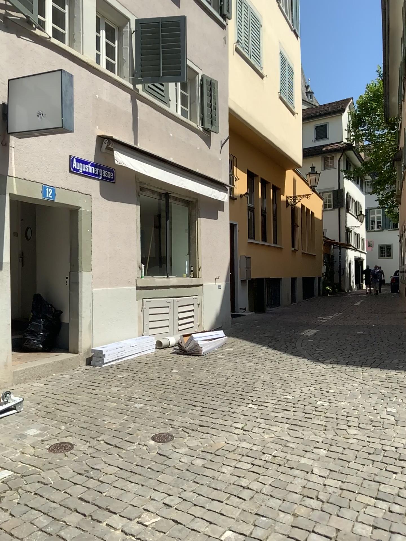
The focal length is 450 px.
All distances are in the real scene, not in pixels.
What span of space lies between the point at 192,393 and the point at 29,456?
1876mm

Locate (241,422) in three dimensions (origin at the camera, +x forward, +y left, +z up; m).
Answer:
(3.90, -0.32, -1.33)

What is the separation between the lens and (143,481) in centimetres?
286

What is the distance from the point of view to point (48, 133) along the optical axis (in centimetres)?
460

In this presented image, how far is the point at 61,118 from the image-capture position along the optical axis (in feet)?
15.1

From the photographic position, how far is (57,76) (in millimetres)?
4617

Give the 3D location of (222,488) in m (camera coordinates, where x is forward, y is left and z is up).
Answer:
(2.81, -0.11, -1.37)

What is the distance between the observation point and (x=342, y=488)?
2840mm

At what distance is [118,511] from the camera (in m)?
2.53

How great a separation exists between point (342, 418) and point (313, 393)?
69 centimetres

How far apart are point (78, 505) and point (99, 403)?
6.08ft

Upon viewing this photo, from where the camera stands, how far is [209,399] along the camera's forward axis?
14.7ft

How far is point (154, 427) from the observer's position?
379cm

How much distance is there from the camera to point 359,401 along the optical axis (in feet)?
14.9

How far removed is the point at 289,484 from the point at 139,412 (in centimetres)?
171

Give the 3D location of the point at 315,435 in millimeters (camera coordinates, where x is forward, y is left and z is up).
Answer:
(3682, -907, -1359)
